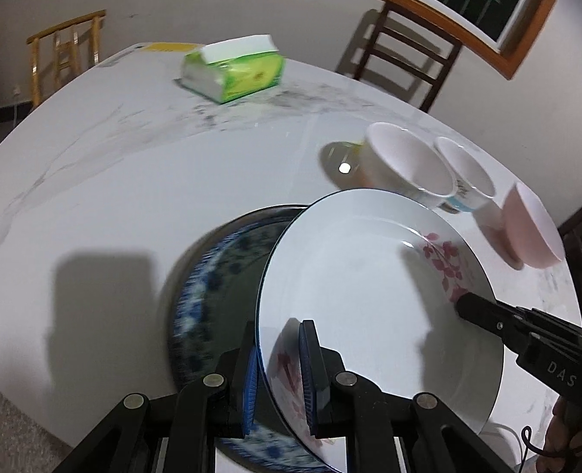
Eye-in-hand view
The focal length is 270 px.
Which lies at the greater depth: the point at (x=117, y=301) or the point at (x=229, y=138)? point at (x=229, y=138)
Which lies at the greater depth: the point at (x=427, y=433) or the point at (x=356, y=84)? point at (x=356, y=84)
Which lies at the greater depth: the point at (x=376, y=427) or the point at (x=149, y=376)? point at (x=149, y=376)
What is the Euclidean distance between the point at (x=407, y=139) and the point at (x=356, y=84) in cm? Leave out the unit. 31.1
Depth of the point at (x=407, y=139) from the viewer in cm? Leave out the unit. 29.0
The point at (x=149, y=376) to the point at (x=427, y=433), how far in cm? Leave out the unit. 16.3
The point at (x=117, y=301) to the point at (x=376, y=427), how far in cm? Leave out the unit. 18.4
